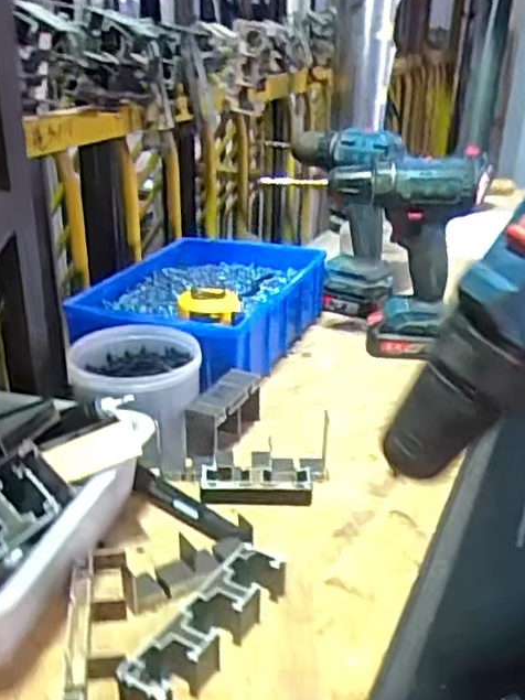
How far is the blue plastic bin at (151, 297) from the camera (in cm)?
84.5
